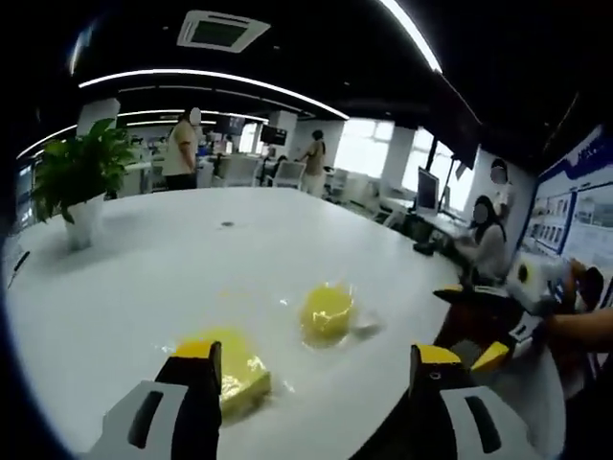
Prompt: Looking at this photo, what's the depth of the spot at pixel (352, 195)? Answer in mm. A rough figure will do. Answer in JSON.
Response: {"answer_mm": 5048}

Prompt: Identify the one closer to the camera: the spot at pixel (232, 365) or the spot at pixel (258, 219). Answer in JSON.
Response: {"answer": "spot at pixel (232, 365)"}

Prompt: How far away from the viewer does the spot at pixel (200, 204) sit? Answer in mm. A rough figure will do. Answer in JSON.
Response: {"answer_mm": 694}

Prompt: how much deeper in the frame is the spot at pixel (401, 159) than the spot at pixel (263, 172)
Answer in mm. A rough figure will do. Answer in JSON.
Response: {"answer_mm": 743}

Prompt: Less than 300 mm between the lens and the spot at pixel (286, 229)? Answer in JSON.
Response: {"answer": false}

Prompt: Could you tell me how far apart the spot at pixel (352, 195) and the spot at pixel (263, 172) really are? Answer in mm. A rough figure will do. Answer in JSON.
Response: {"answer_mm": 2437}

